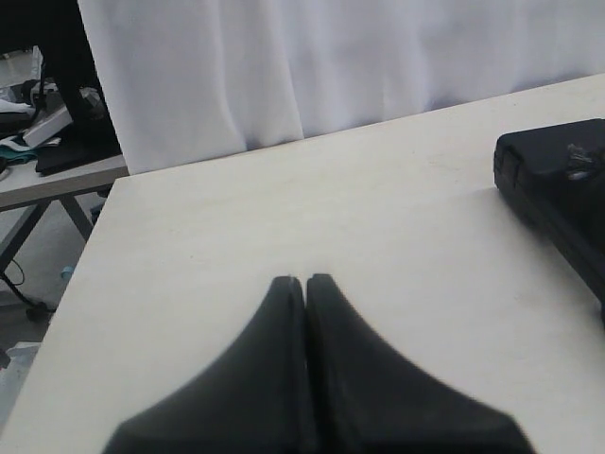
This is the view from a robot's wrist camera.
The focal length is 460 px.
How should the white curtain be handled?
Grip the fabric gently and avoid yanking it.

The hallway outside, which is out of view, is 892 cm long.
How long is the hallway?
892 cm

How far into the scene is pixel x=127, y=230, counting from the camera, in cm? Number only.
54.3

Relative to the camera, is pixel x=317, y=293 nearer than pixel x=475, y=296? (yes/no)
Yes

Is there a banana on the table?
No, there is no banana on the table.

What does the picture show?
A pale tabletop with a black object at its right edge, a white curtain behind it, a cluttered surface at the left, and dark gripper fingers in the foreground.

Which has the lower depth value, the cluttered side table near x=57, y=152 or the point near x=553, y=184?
point near x=553, y=184

